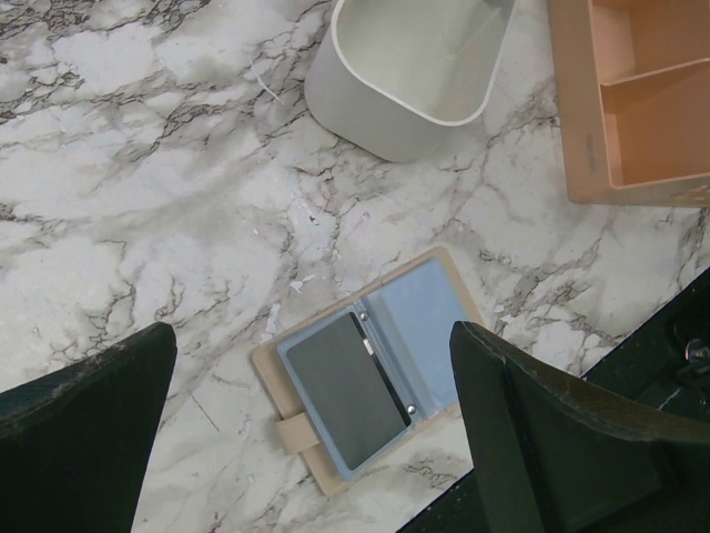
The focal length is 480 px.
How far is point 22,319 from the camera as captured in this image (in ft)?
0.85

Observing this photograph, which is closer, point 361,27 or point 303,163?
point 303,163

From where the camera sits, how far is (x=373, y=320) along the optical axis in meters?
0.32

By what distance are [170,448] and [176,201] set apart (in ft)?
0.49

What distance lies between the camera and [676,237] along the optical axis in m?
0.44

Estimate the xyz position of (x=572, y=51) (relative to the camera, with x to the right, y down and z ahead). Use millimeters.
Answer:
(177, -174, 395)

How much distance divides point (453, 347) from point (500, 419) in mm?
44

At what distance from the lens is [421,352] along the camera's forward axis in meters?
0.33

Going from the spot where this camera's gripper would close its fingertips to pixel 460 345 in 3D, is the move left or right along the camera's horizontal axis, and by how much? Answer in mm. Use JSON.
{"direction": "right", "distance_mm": 43}

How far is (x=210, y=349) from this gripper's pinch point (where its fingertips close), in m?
0.17

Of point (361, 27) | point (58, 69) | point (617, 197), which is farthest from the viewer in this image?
point (617, 197)

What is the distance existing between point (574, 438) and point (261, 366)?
24.3 centimetres

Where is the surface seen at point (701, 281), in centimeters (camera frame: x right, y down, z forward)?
(31.4, 1.4, 44.2)

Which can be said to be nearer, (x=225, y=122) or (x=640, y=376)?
(x=225, y=122)

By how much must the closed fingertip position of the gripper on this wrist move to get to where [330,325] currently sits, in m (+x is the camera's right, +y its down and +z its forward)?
(-0.004, 0.017, 0.159)

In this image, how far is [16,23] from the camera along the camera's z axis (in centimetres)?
27.8

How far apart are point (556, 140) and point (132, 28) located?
0.33m

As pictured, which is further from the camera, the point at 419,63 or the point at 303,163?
the point at 419,63

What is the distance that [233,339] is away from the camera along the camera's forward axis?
0.30 m

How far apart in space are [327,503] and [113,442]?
9.21 inches

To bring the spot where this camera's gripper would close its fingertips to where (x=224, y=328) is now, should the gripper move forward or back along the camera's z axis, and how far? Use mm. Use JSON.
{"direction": "forward", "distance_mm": 148}

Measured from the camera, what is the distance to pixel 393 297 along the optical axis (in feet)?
1.07

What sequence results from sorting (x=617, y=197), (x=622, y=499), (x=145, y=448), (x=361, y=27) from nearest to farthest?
(x=622, y=499) < (x=145, y=448) < (x=361, y=27) < (x=617, y=197)

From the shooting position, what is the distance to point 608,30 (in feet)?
1.34

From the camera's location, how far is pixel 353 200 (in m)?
0.34

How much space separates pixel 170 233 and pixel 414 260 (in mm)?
165

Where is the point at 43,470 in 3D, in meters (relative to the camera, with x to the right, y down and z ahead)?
(-0.052, 0.034, 0.078)
